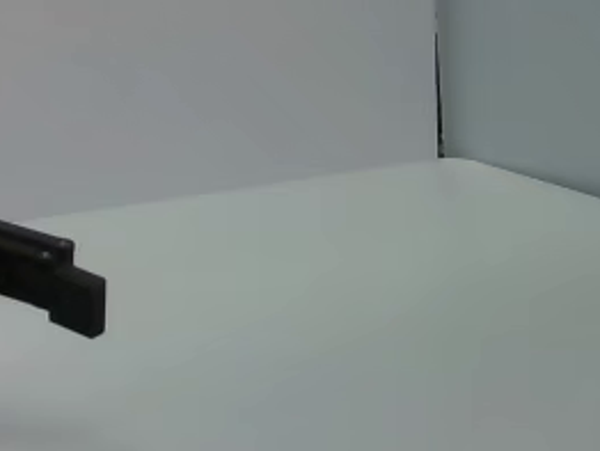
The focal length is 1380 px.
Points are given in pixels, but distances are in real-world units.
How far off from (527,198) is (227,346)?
31.3 cm

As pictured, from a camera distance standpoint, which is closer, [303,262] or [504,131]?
[303,262]

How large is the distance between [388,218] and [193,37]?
176mm

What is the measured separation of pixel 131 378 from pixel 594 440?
204 millimetres

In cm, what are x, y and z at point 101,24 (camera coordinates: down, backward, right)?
(-12.5, -87.6, -12.2)

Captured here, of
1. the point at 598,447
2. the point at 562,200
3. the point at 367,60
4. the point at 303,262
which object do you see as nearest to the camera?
the point at 598,447

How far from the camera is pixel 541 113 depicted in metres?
0.913

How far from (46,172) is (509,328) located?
36.5 centimetres

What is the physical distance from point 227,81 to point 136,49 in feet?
0.216

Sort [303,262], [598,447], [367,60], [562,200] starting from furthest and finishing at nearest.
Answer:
[367,60]
[562,200]
[303,262]
[598,447]

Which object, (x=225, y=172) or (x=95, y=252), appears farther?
(x=225, y=172)

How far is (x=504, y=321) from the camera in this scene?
2.108 ft

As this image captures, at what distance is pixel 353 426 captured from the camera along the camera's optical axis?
1.736 ft

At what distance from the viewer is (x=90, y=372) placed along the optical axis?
23.89 inches

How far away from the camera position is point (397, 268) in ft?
2.421

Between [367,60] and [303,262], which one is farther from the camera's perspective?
[367,60]

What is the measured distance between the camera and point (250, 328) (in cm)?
65.5

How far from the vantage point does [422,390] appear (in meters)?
0.563

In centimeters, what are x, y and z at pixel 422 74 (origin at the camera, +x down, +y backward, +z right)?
(-10.8, -98.5, 8.7)

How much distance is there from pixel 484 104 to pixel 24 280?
555mm

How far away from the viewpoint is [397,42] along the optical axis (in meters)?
0.969

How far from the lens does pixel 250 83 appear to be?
92.9 cm

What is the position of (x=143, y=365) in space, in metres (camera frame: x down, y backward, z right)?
(0.061, -0.613, -0.069)
